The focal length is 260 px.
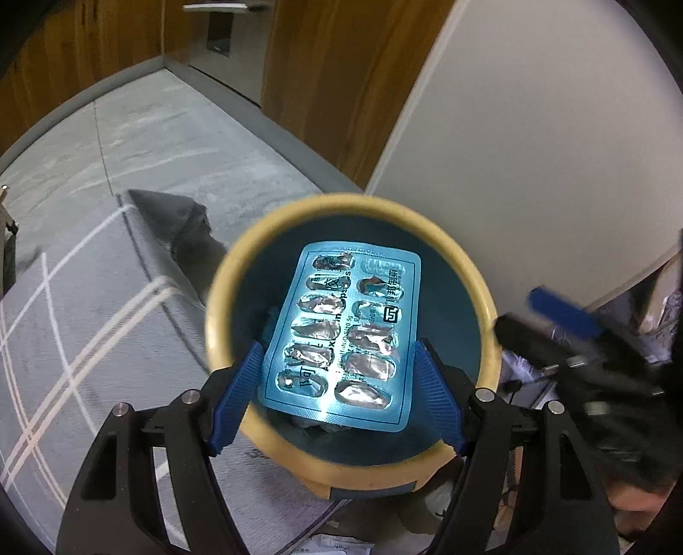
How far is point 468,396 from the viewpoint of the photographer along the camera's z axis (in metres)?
0.072

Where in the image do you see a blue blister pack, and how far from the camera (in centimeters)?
[342, 337], 11.5 centimeters

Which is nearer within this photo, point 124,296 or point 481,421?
point 481,421

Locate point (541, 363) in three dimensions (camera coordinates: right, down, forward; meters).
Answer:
(0.088, 0.036, 0.084)

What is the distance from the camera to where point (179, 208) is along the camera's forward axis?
31.6cm

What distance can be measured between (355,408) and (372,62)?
0.447 metres

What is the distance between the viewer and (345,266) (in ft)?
0.437

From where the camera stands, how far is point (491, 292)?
0.941 ft

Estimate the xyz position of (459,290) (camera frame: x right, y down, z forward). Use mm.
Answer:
(129, 11, 257)

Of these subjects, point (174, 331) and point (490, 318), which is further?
point (490, 318)

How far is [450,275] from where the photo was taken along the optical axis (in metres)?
0.262

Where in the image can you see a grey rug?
(77, 299)

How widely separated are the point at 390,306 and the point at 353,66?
16.61 inches

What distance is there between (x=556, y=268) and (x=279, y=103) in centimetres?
61.6

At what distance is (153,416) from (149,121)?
1.007 meters

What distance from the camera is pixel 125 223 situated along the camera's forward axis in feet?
0.684

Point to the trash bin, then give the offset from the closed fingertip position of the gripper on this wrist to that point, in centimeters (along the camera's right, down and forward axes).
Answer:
[222,299], offset (-8.2, -2.1, 4.3)

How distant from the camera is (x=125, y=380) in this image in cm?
15.1

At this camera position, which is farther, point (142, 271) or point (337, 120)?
point (337, 120)

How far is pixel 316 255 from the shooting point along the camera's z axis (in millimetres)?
142
